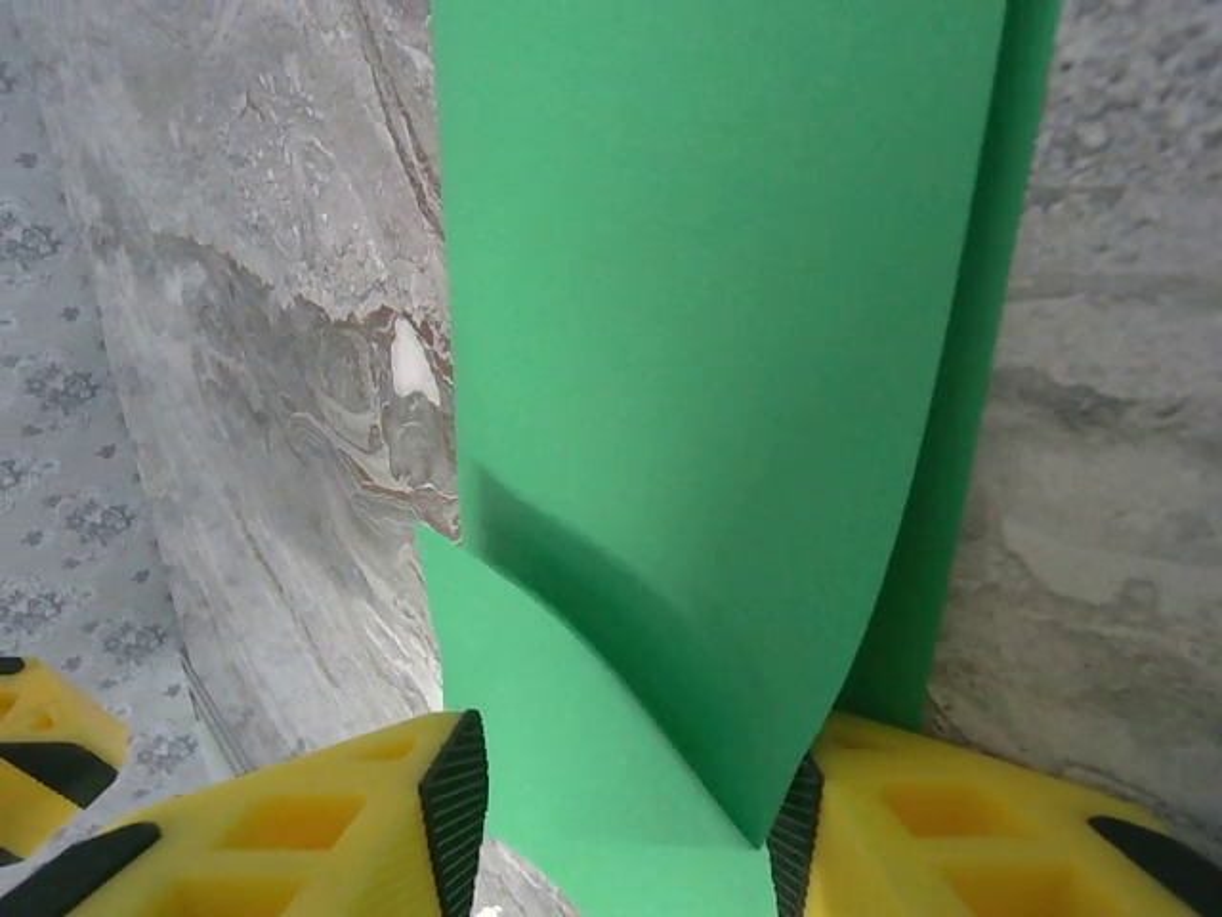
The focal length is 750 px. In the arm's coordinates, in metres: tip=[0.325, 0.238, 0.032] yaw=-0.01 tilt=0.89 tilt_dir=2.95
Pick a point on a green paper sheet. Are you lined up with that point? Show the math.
Green paper sheet: pixel (884, 688)
Going straight down, the gripper lands at: (702, 697)
Error right in the image ≈ 0.023 m
Error up in the image ≈ 0.011 m
Image right, in the arm's axes = (cos(yaw), sin(yaw)) = (cos(-0.01), sin(-0.01)) = (1.000, -0.010)
Image up, in the arm's axes = (-sin(yaw), cos(yaw)) = (0.010, 1.000)
Move = error right * image right + error up * image up = 0.023 * (1.000, -0.010) + 0.011 * (0.010, 1.000) = (0.023, 0.011) m
New position = tip + move = (0.325, 0.238) + (0.023, 0.011) = (0.348, 0.249) m
Distance to move = sqrt(0.023^2 + 0.011^2) = 0.025 m
Lined up (within 0.02 m)? 0.025 >= 0.02, so no
